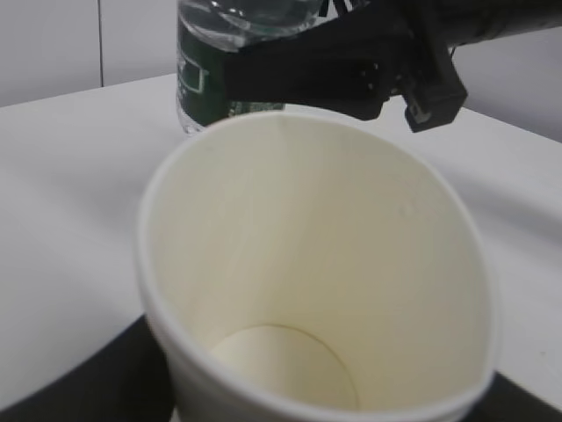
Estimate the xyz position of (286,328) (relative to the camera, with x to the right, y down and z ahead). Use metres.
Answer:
(0.002, 0.047, 0.154)

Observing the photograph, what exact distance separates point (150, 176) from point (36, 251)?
0.102 metres

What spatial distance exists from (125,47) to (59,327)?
34.3 centimetres

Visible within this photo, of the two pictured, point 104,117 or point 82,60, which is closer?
point 104,117

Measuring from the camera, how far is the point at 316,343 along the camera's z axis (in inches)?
5.96

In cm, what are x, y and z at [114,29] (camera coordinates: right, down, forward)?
(-16.7, -16.7, 43.6)

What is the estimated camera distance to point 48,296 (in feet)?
0.690

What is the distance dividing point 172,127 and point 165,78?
13.4 cm

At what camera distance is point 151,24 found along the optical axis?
0.471 metres

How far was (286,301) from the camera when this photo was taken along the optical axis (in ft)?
0.483

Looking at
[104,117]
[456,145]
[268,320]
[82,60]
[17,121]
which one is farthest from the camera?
[456,145]

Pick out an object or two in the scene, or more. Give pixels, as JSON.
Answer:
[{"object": "cup", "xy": [290, 265]}]

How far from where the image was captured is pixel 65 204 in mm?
272

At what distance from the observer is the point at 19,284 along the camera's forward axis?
0.699 ft

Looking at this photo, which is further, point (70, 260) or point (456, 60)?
point (456, 60)

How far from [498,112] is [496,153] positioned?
0.521 ft

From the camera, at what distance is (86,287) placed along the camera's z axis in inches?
8.63

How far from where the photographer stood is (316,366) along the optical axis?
145 mm
